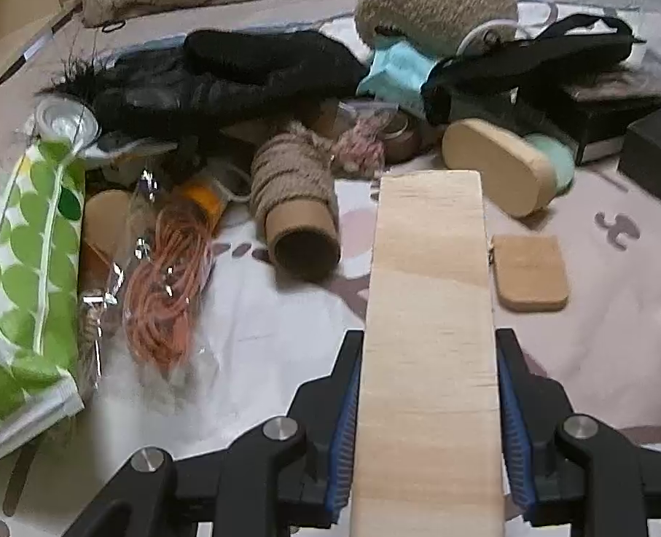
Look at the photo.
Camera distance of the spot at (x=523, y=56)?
Around 10.6 inches.
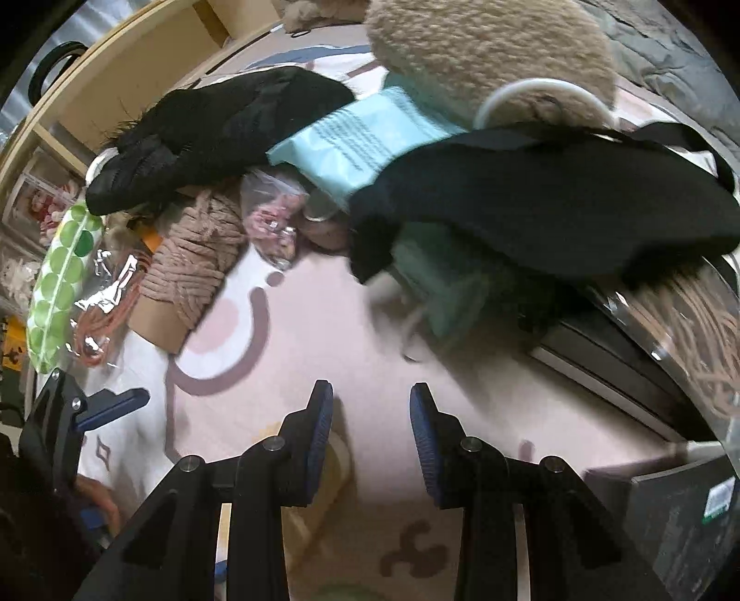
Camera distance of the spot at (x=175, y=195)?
Around 6.7 inches.
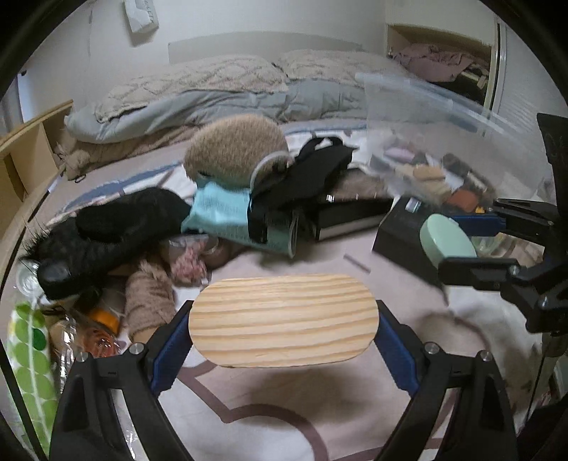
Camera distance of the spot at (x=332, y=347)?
Around 3.3 inches.
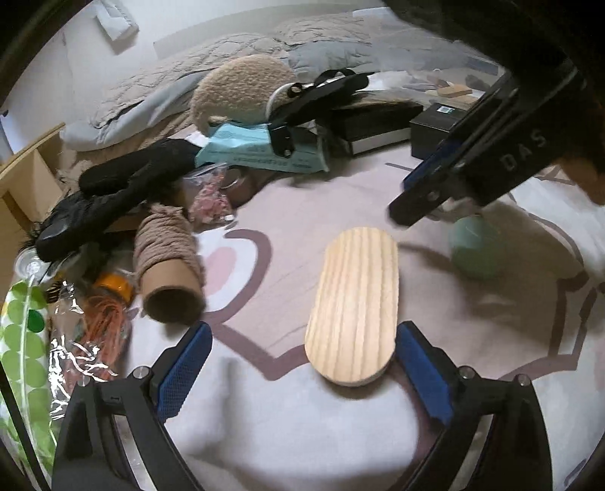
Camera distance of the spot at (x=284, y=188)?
Around 8.7 inches.
